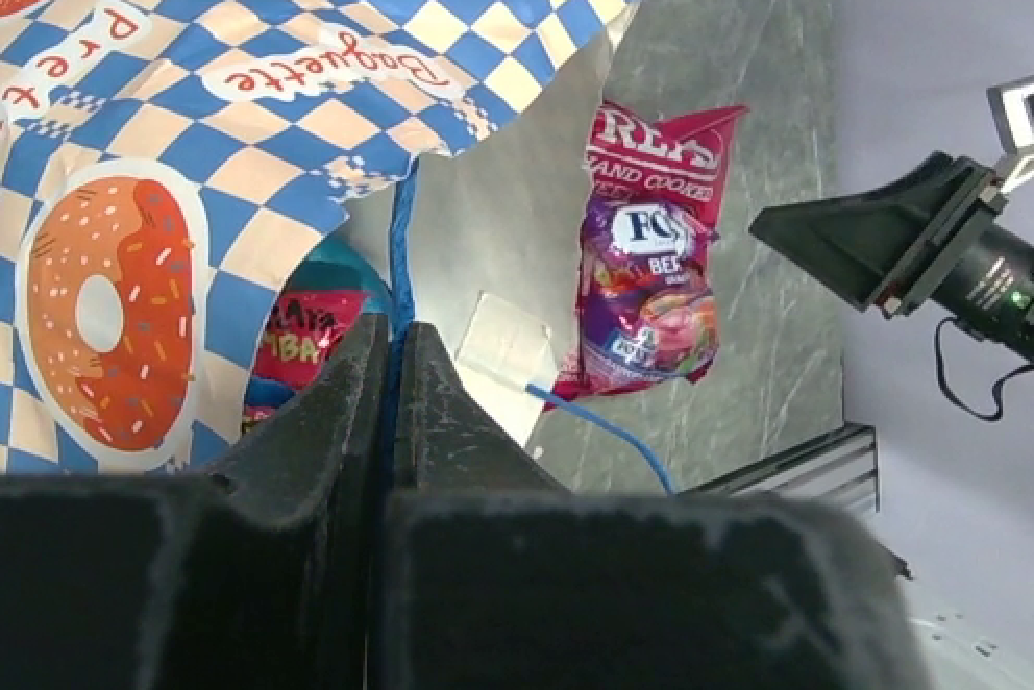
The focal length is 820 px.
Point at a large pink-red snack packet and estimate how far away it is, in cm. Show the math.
Position in the image: (649, 334)
Edge pixels: (633, 390), (665, 121)
Size in the image = √((665 − 633)² + (390 − 121)²) = 271 px
Actual size ≈ 19.0 cm
Distance from the camera = focal length × actual size ÷ size in the image = 820 × 19.0 ÷ 271 = 57.5 cm
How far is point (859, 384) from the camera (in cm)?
88.6
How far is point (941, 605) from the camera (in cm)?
83.3
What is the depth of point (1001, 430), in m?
0.776
